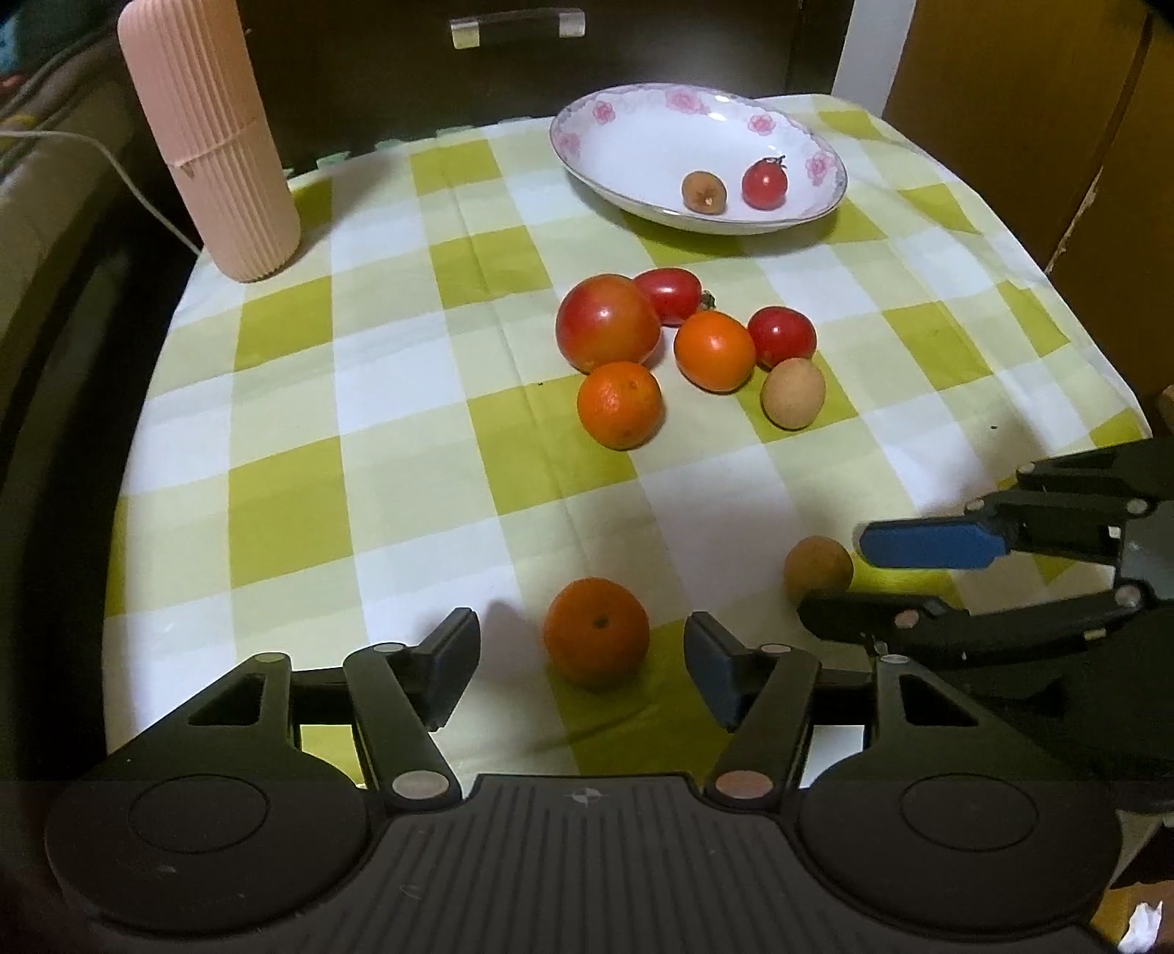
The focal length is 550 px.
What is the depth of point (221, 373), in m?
0.23
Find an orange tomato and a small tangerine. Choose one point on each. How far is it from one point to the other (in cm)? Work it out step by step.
Orange tomato: pixel (714, 351), depth ~ 21.3 cm
Small tangerine: pixel (596, 641), depth ~ 15.1 cm
Difference in the image plane ~ 11.1 cm
Depth difference = 21.3 - 15.1 = 6.2 cm
Distance = sqrt(difference in the image plane**2 + depth difference**2) = sqrt(11.1**2 + 6.2**2) = 12.7 cm
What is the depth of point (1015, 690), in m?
0.09
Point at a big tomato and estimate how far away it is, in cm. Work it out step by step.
Location: (607, 332)
Edges: (554, 331), (656, 312)
Size in the image = sqrt((656 - 554)**2 + (331 - 312)**2) = 104 px
True size ~ 4.1 cm
Depth = focal length * true size / size in the image = 550 * 4.1 / 104 = 21.7 cm
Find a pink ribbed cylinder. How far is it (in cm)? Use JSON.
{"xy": [210, 140], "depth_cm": 17.0}
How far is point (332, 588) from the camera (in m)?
0.18
